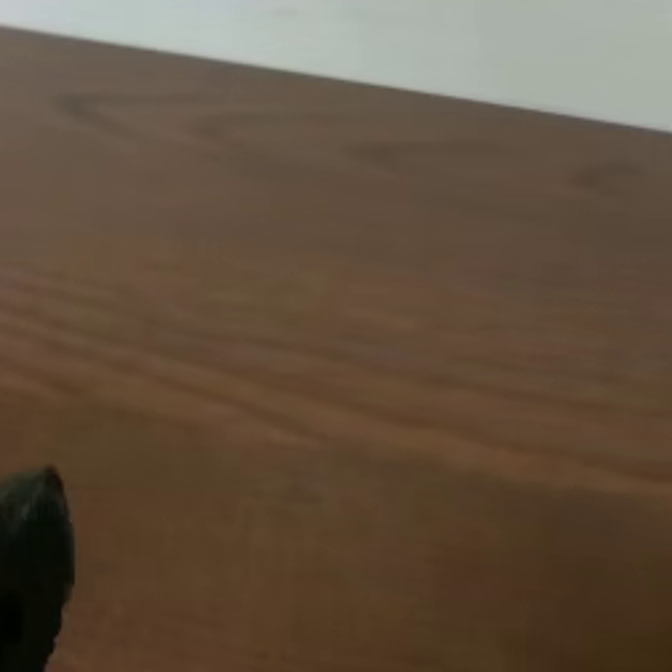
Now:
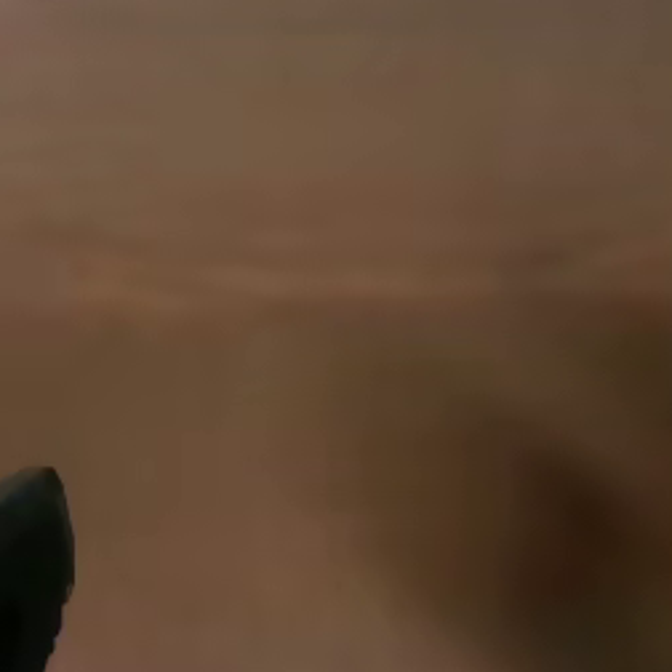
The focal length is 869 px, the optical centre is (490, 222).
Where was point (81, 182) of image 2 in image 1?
[196, 292]
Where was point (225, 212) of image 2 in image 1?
[334, 351]
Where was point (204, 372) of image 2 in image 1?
[272, 506]
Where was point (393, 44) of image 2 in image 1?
[534, 236]
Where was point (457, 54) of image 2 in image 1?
[598, 258]
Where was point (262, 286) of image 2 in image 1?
[357, 432]
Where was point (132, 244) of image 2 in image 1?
[230, 360]
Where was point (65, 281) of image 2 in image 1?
[151, 379]
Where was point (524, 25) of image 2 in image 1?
[669, 246]
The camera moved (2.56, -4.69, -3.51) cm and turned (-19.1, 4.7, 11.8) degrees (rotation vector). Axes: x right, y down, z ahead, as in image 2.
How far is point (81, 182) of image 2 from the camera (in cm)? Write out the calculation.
Match in image 1: (196, 292)
Lens distortion: small
Without the rotation = (196, 292) rotated by (19.1, -4.7, -11.8) degrees = (99, 68)
Disparity in y = 68 - 182 = -114 px
Pixels from centre = 68 - 222 = -154 px
Depth = (focal length * move down - pixels from centre * move ahead) / disparity = (869 * (-4.69) - (-154) * (-3.51)) / (-114) = (-4075.61 - 540.54) / (-114) = -4616.15 / (-114) = 40.5 cm
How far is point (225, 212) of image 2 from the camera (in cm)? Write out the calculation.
Match in image 1: (334, 351)
Lens distortion: small
Without the rotation = (334, 351) rotated by (19.1, -4.7, -11.8) degrees = (259, 98)
Disparity in y = 98 - 212 = -114 px
Pixels from centre = 98 - 222 = -124 px
Depth = (focal length * move down - pixels from centre * move ahead) / disparity = (869 * (-4.69) - (-124) * (-3.51)) / (-114) = (-4075.61 - 435.24) / (-114) = -4510.85 / (-114) = 39.6 cm
